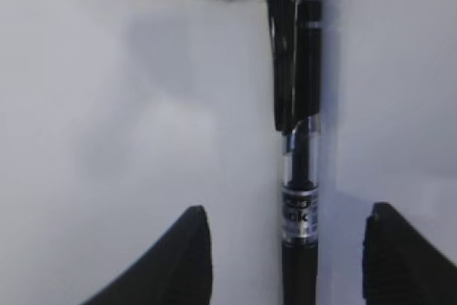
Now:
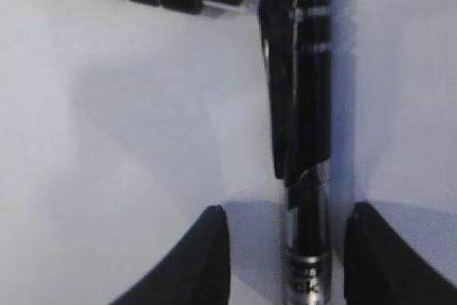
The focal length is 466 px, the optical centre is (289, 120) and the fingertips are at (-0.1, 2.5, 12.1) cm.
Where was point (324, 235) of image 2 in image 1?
[313, 175]
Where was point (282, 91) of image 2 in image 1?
[283, 60]
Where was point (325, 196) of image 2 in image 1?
[314, 143]
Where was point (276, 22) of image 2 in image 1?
[281, 4]
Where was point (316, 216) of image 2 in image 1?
[307, 158]
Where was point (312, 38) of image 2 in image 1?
[308, 17]
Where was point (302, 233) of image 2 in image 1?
[295, 173]
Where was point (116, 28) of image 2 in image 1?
[152, 7]
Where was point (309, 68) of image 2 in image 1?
[305, 40]
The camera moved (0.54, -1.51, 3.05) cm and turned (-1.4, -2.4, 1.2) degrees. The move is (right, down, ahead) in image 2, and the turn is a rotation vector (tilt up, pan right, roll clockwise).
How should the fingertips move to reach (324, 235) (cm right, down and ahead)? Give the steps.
In image 1: (313, 175)
Lens distortion: small
Without the rotation = (313, 175) rotated by (1.4, 2.4, -1.2) degrees = (334, 163)
Parallax in y = 163 - 235 = -72 px
Pixels from centre = 163 - 120 = 43 px
Depth = (focal length × move down - pixels from centre × move ahead) / parallax = (466 × (-1.51) - 43 × 3.05) / (-72) = (-703.66 - 131.15) / (-72) = -834.81 / (-72) = 11.6 cm
Right of the camera = (x - centre x) × depth / focal length = (324 - 289) × 11.6 / 466 = 0.9 cm
Down from the camera = (y - centre y) × depth / focal length = (235 - 120) × 11.6 / 466 = 2.9 cm
From the fingertips = (right, down, depth) - fingertips = (0.9, 2.9, 11.6) - (-0.1, 2.5, 12.1) = (1.0, 0.4, -0.5) cm
Between the fingers? yes
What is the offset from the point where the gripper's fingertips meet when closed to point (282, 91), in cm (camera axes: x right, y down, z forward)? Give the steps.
In image 1: (283, 60)
Lens distortion: small
Without the rotation = (283, 60) rotated by (1.4, 2.4, -1.2) degrees = (301, 48)
Parallax in y = 48 - 91 = -43 px
Pixels from centre = 48 - 120 = -72 px
Depth = (focal length × move down - pixels from centre × move ahead) / parallax = (466 × (-1.51) - (-72) × 3.05) / (-43) = (-703.66 - (-219.6)) / (-43) = -484.06 / (-43) = 11.3 cm
Right of the camera = (x - centre x) × depth / focal length = (282 - 289) × 11.3 / 466 = -0.2 cm
Down from the camera = (y - centre y) × depth / focal length = (91 - 120) × 11.3 / 466 = -0.7 cm
From the fingertips = (right, down, depth) - fingertips = (-0.2, -0.7, 11.3) - (-0.1, 2.5, 12.1) = (-0.1, -3.2, -0.8) cm
Between the fingers? no
